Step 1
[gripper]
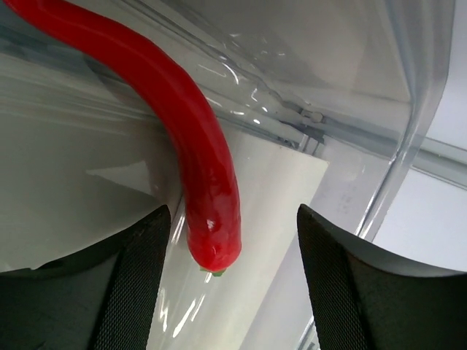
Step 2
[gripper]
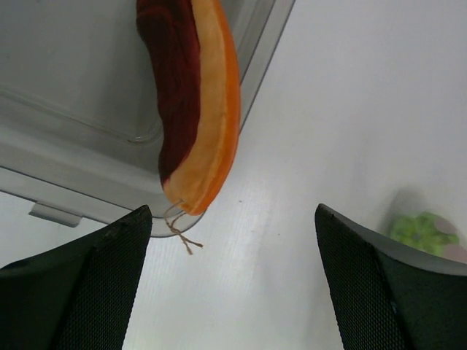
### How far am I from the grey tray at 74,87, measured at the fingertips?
23.5cm

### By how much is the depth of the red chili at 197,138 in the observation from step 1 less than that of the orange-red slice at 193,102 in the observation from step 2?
11.2cm

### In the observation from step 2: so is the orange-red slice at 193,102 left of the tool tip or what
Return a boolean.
True

